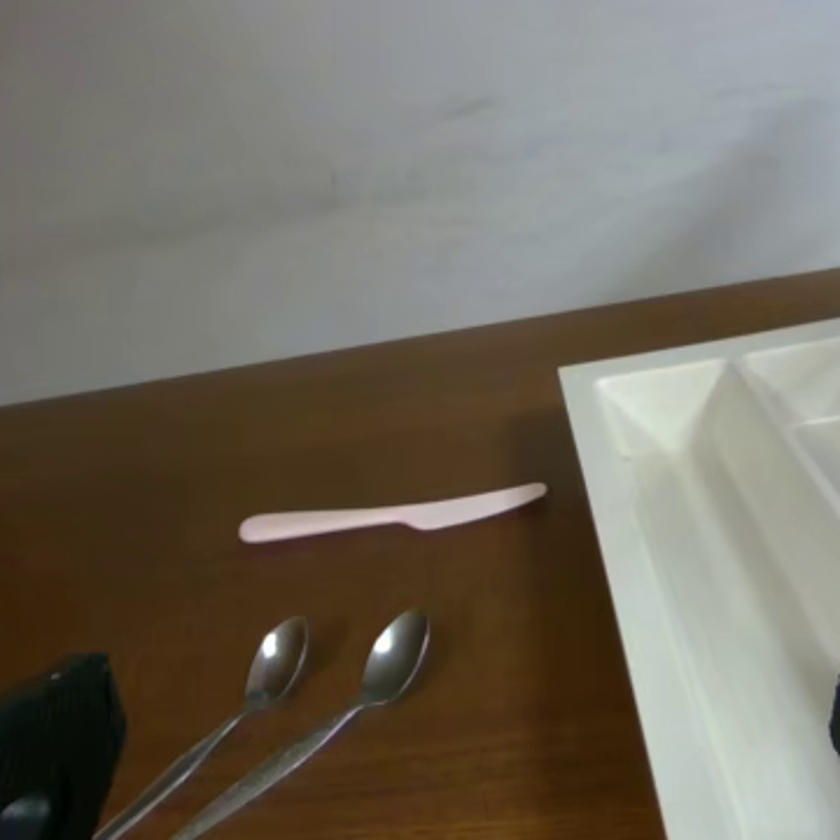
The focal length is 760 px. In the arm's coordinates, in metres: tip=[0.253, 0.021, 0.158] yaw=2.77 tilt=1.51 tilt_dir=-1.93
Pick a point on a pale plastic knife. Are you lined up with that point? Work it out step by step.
Pale plastic knife: at (271, 526)
Spot straight below the gripper: below the image
Error right in the image ≈ -0.154 m
Error up in the image ≈ 0.280 m
Image right, in the arm's axes = (cos(yaw), sin(yaw)) = (cos(2.77), sin(2.77)) = (-0.932, 0.363)
Image up, in the arm's axes = (-sin(yaw), cos(yaw)) = (-0.363, -0.932)
Move = error right × image right + error up × image up = -0.154 × (-0.932, 0.363) + 0.280 × (-0.363, -0.932) = (0.042, -0.317) m
New position = tip + move = (0.253, 0.021) + (0.042, -0.317) = (0.295, -0.296) m
Distance to move = √(0.042² + (-0.317)²) = 0.320 m
Lined up (within 0.02 m)? 0.320 ≥ 0.02, so no
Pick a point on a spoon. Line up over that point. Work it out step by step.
Spoon: at (395, 661)
Spot straight below the gripper: below the image
Error right in the image ≈ -0.065 m
Error up in the image ≈ 0.157 m
Image right, in the arm's axes = (cos(yaw), sin(yaw)) = (cos(2.77), sin(2.77)) = (-0.932, 0.363)
Image up, in the arm's axes = (-sin(yaw), cos(yaw)) = (-0.363, -0.932)
Move = error right × image right + error up × image up = -0.065 × (-0.932, 0.363) + 0.157 × (-0.363, -0.932) = (0.004, -0.170) m
New position = tip + move = (0.253, 0.021) + (0.004, -0.170) = (0.257, -0.149) m
Distance to move = √(0.004² + (-0.170)²) = 0.170 m
Already lined up (within 0.02 m)? 0.170 ≥ 0.02, so no
